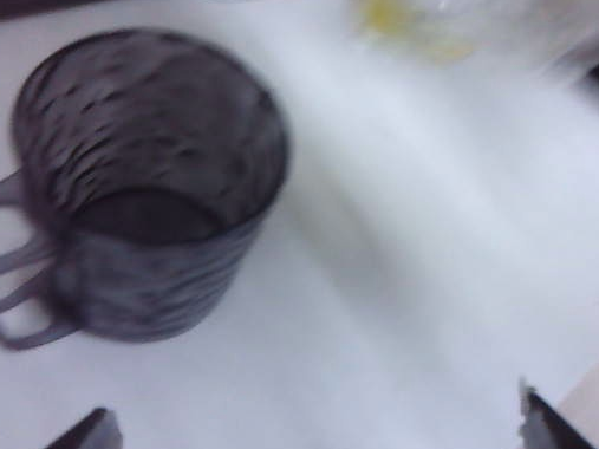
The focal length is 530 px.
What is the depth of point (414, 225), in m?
0.303
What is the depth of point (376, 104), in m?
0.337
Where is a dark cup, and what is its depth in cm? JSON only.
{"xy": [152, 145], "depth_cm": 22.9}
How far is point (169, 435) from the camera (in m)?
0.207
